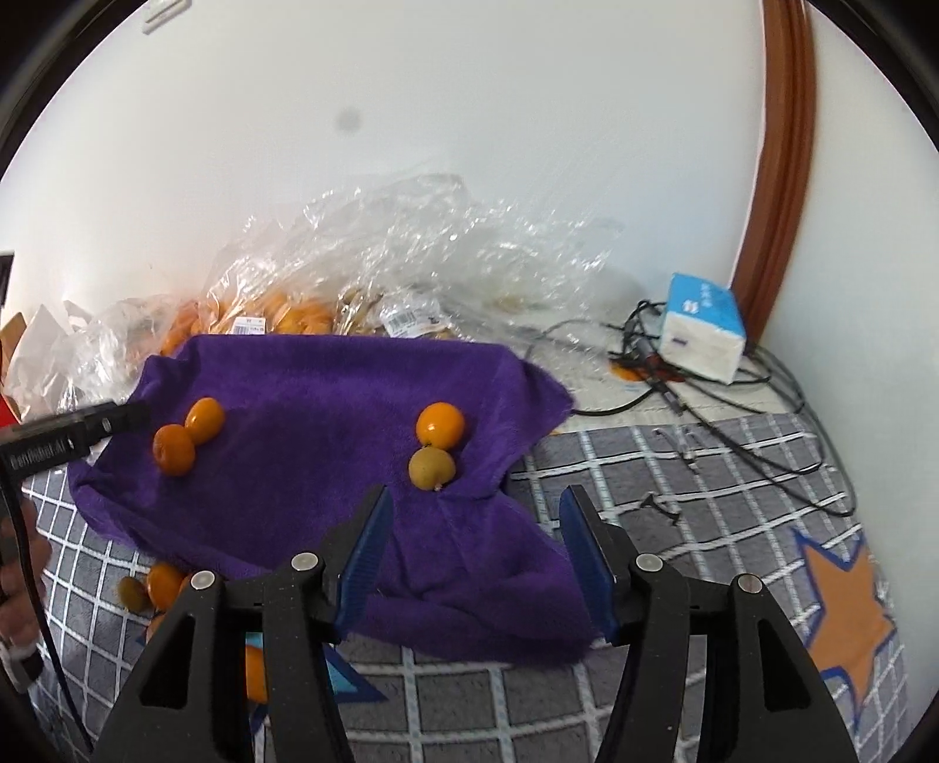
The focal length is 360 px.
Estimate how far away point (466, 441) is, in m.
0.24
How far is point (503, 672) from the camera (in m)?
0.14
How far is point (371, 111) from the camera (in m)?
0.28
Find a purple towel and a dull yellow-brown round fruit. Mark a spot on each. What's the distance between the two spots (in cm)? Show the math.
Purple towel: pixel (321, 411), depth ≈ 26.9 cm
Dull yellow-brown round fruit: pixel (432, 467), depth ≈ 21.0 cm
Difference in the image plane ≈ 10.1 cm
Depth difference = 26.9 − 21.0 = 5.9 cm
Straight-line distance = √(difference in the image plane² + depth difference²) = √(10.1² + 5.9²) = 11.7 cm
